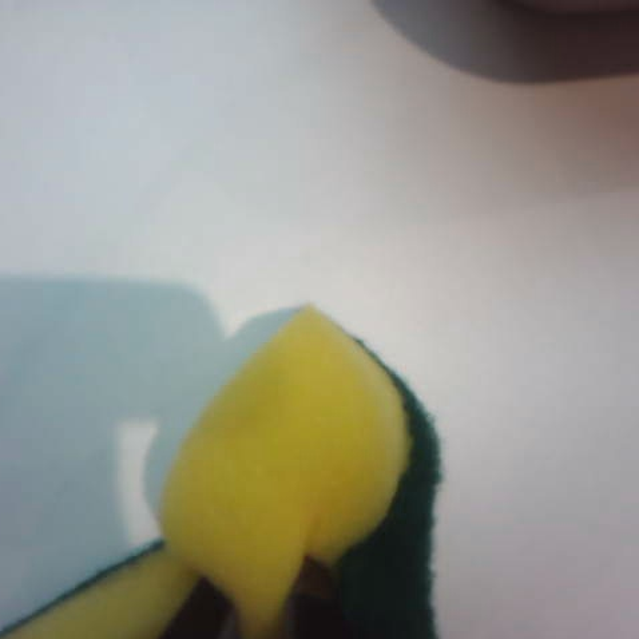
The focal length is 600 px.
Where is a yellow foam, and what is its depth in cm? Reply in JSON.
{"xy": [286, 471], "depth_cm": 9.5}
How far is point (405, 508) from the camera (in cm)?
10.8
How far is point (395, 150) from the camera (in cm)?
11.3
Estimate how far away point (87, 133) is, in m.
0.102
